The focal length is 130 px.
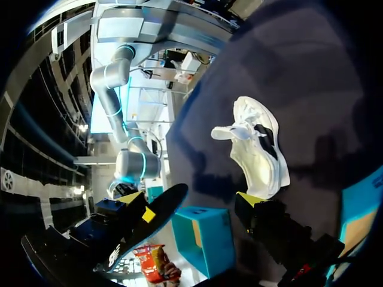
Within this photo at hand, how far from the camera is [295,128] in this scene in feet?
0.743

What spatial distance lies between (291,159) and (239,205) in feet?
0.838

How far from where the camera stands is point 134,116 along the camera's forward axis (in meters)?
3.844

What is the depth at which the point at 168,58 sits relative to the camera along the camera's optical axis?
2107mm

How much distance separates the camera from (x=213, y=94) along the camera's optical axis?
52.6cm

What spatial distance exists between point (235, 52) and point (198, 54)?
6.937ft

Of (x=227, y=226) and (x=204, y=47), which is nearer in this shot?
(x=227, y=226)

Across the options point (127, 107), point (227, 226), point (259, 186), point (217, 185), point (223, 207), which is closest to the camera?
point (259, 186)

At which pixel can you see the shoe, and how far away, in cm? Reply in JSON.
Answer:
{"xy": [257, 152], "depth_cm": 24.3}

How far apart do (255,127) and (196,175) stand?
45.9cm

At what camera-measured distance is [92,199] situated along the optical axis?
529.8 centimetres

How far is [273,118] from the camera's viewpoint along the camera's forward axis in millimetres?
276

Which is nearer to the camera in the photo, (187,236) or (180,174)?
(187,236)

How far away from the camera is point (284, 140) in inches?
10.18

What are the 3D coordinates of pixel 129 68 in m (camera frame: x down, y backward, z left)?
(-0.348, -0.442, 0.273)

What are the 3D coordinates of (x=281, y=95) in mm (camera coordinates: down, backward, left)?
(-137, -253, -243)

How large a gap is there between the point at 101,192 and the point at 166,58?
7397 mm

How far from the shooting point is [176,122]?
3.060 ft
